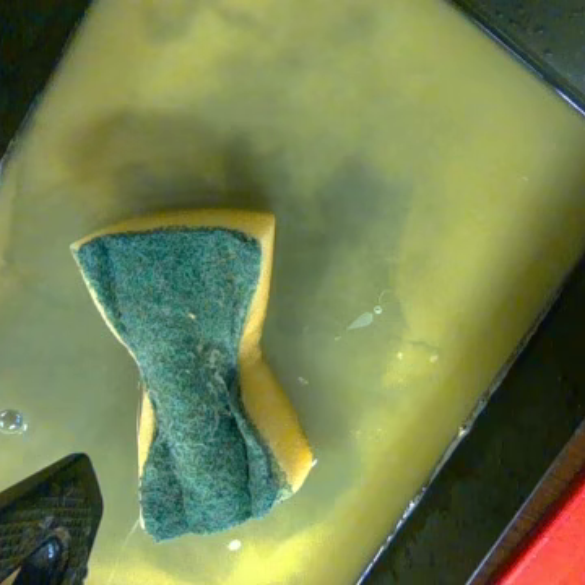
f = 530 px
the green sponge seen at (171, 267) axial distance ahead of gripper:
5.7 cm.
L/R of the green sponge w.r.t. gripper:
Left.
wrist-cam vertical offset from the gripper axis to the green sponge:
1.7 cm up.
